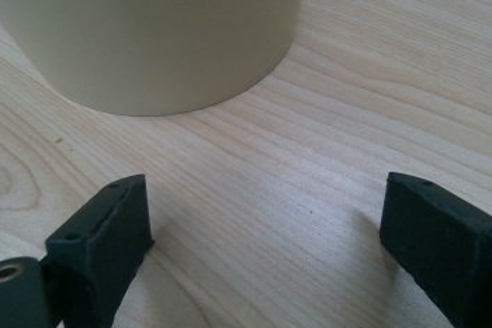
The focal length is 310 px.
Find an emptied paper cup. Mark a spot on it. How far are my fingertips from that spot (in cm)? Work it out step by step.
Where the fingertips would meet: at (262, 186), depth ≈ 11.2 cm
Emptied paper cup: at (141, 58), depth ≈ 10.1 cm
Ahead = object depth - fingertip depth = 10.1 - 11.2 = -1.1 cm
Right of the fingertips ≈ -4.1 cm
Down from the fingertips ≈ -4.3 cm
Total distance = √(ahead² + right² + down²) = √((-1.1)² + (-4.1)² + (-4.3)²) = 6.0 cm
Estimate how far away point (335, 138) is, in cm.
12.1
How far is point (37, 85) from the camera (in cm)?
13.7
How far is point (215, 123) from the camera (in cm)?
12.6
